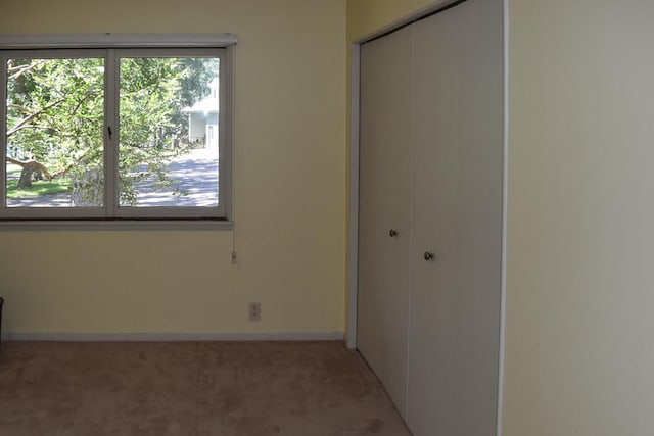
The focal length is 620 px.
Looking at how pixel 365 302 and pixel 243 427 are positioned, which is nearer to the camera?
pixel 243 427

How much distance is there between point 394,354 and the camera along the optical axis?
306cm

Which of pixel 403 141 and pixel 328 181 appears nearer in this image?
pixel 403 141

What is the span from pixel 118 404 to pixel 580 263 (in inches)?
91.4

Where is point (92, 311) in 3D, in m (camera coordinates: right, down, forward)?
(-1.51, 0.61, 4.03)

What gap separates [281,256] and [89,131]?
1.48 m

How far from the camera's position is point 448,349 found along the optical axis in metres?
2.41

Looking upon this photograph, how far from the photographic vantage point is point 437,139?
2.49 meters

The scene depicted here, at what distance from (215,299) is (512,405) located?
2.51 metres

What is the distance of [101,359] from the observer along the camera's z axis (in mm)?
3658

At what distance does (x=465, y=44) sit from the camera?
2.25 metres

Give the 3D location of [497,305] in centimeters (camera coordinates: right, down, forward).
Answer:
(55, 28, 200)

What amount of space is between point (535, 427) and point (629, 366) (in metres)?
0.41

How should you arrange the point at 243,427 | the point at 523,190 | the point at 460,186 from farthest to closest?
the point at 243,427 > the point at 460,186 > the point at 523,190

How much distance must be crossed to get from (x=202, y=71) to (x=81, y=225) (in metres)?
1.25

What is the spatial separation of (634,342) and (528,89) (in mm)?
769

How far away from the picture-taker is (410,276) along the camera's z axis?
2826 mm

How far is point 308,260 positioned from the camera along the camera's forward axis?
4074mm

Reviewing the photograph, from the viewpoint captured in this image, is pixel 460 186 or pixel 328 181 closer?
pixel 460 186

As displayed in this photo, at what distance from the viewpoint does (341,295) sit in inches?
161

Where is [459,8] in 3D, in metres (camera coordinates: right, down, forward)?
(0.49, -0.78, 2.32)

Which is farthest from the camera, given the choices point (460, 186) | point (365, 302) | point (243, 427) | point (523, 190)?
point (365, 302)

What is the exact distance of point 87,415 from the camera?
290 cm
